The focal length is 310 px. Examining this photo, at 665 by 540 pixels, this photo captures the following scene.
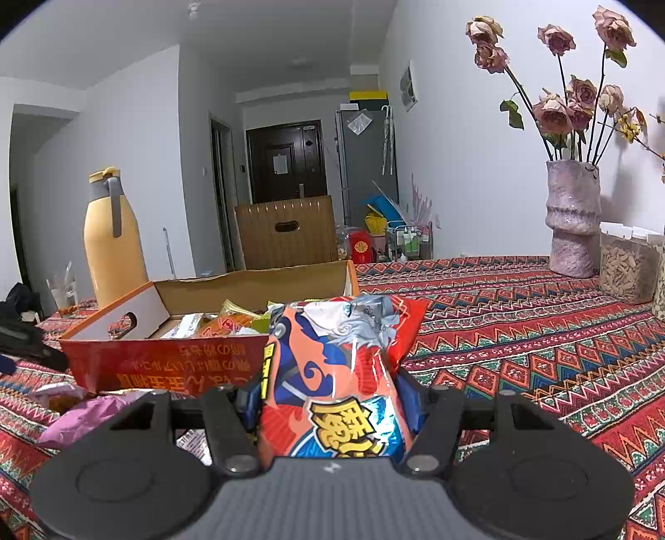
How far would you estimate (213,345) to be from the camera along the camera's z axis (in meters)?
0.224

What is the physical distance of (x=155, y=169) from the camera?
2.354 metres

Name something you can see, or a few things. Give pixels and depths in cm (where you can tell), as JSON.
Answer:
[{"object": "yellow thermos jug", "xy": [114, 245], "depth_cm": 51.7}, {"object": "clear food container", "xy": [630, 266]}, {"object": "open red cardboard box", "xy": [166, 364], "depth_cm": 23.2}]

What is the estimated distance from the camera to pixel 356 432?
91mm

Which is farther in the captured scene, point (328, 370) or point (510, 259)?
point (510, 259)

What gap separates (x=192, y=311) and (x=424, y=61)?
1.956 metres

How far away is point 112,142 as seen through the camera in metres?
2.206

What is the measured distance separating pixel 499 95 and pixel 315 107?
13.180 feet

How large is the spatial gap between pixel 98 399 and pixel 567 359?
468 millimetres

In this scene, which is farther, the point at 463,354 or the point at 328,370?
the point at 463,354

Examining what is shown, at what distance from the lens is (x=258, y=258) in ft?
3.791

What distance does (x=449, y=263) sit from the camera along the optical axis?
0.630m

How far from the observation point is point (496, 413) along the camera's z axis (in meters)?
0.074

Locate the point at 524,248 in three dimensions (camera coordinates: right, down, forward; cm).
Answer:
(65.3, -17.6, 90.4)

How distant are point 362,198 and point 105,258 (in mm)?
2681

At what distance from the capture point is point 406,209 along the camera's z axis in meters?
2.623

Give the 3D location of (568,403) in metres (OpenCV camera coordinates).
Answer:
(0.195, 0.086, 0.191)

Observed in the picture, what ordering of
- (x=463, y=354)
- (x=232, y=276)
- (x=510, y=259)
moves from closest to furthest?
(x=463, y=354)
(x=232, y=276)
(x=510, y=259)
